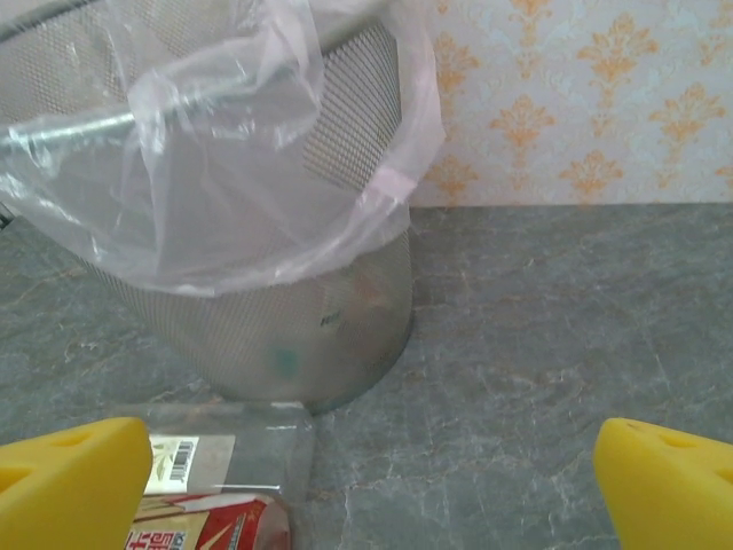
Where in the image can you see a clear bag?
[230, 150]

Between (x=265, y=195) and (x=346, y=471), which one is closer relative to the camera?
(x=265, y=195)

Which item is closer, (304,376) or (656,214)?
(304,376)

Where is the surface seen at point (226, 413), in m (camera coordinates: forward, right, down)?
(0.377, -0.123, 0.120)

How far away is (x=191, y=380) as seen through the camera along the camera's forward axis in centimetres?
41.4

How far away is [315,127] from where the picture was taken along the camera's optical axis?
183mm

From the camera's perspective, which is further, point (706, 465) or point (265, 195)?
point (265, 195)

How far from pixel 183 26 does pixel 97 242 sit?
25.2cm

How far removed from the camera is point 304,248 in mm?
213

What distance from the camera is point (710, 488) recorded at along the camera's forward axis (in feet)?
0.213

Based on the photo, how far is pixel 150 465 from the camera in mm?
95

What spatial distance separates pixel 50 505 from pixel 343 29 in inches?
6.86

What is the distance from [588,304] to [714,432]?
0.424 ft

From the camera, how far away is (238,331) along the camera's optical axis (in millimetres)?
277

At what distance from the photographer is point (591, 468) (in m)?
0.306

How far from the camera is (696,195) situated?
17.84 inches

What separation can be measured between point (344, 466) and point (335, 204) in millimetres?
217

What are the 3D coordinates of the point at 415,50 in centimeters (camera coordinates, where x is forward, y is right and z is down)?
(22.1, 2.2, -10.9)
